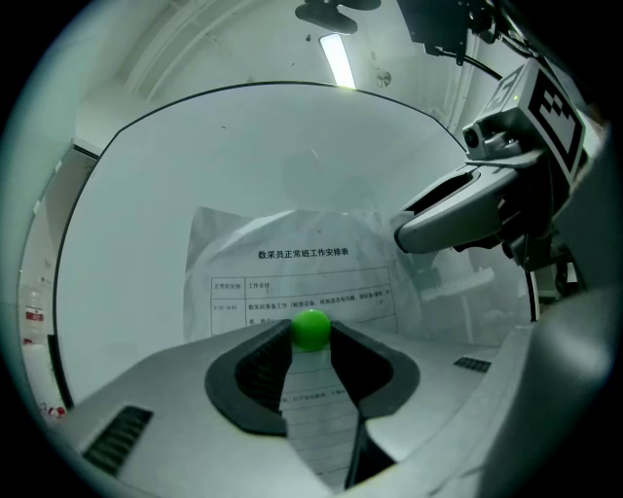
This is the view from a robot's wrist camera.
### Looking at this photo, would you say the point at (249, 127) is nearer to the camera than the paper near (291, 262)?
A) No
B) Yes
A

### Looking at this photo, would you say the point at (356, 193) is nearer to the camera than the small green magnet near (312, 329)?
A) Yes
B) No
B

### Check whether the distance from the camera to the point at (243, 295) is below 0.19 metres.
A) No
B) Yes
B

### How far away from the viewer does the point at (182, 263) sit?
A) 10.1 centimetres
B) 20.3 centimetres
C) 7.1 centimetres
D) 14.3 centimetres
A

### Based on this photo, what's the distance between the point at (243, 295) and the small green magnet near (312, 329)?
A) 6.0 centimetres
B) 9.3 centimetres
A

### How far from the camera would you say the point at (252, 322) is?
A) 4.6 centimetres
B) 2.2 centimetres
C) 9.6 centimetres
C

